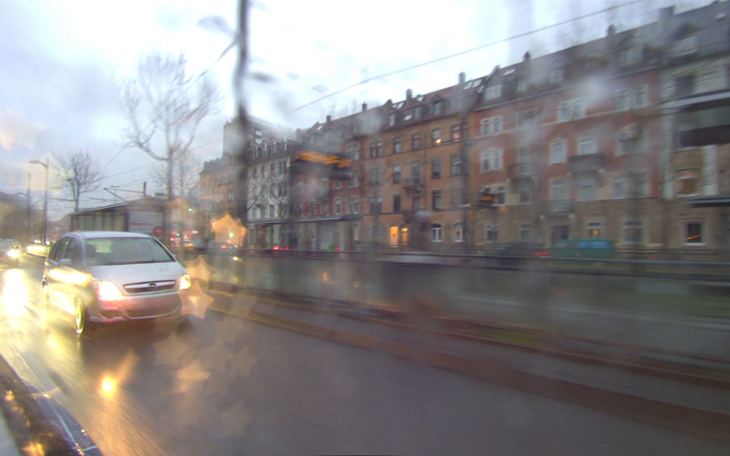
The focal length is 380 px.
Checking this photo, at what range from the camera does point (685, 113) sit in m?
4.56

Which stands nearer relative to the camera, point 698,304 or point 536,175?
point 698,304

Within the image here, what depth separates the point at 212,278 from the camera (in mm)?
9494

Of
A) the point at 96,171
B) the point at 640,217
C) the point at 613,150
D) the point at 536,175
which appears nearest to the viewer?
the point at 640,217

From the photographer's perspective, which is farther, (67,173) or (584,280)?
(67,173)

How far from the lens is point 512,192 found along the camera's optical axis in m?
36.5

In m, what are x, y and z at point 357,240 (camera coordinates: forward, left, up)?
(49.82, 0.24, -1.81)

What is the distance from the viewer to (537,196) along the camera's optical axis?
115 feet

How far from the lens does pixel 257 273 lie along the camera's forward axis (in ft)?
26.1

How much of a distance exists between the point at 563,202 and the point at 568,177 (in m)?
2.14

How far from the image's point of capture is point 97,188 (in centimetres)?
2131

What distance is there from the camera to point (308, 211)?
56.6 metres

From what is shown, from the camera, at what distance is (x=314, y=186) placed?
55.6 meters

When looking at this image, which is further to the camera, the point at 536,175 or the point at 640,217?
the point at 536,175

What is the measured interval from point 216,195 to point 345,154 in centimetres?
7190

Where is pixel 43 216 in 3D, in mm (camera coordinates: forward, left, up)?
(29525, 24593, 741)

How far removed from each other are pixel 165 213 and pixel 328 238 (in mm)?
38576

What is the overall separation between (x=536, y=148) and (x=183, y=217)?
3442cm

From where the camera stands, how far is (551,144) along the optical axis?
113 ft

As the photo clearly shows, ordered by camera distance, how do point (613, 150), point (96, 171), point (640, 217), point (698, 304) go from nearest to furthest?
point (698, 304) < point (640, 217) < point (96, 171) < point (613, 150)

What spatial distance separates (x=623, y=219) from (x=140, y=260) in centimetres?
3462

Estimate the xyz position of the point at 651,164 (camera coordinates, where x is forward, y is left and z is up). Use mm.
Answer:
(29440, -22715, 4712)

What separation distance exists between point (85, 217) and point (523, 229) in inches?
1321
